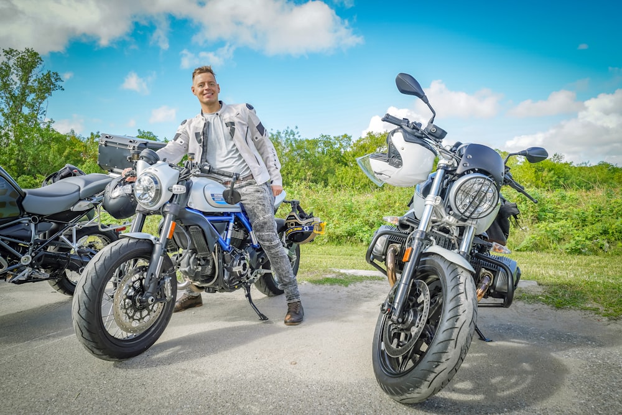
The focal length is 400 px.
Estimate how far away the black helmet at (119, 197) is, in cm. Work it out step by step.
Edges: (120, 176), (119, 219)
Physical span ≈ 34.7 cm
Span in the image = sqrt((120 - 119)^2 + (219 - 176)^2) = 43 px
Distance from the camera = focal length * physical span / span in the image = 400 * 34.7 / 43 = 322.8 cm
